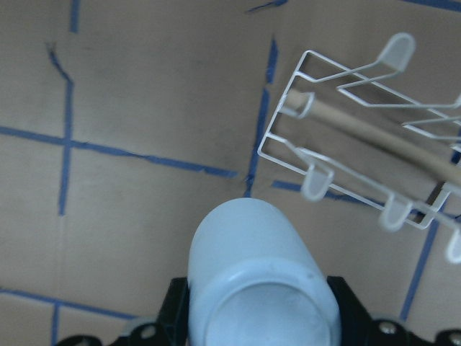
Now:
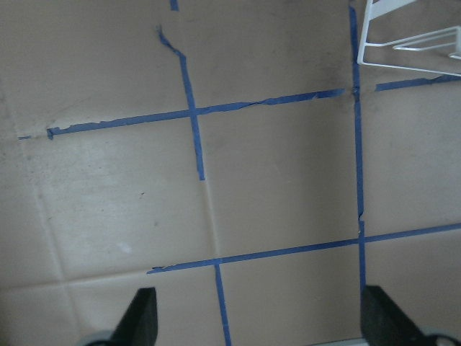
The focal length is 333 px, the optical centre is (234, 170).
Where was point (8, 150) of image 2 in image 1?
out of view
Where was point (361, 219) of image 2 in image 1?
hidden
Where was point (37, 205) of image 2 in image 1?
out of view
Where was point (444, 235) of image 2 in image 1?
out of view
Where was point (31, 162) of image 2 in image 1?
out of view
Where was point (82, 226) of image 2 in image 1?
out of view
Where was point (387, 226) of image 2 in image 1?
hidden
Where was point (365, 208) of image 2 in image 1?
hidden
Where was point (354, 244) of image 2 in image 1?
hidden
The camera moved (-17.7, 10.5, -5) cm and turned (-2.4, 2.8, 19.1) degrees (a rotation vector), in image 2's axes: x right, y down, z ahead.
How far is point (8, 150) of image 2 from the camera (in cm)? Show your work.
In image 1: out of view, so can't triangulate
Estimated depth ~ 47.4 cm
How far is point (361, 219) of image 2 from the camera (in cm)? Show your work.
In image 1: hidden, so can't triangulate
Estimated depth ~ 53.3 cm
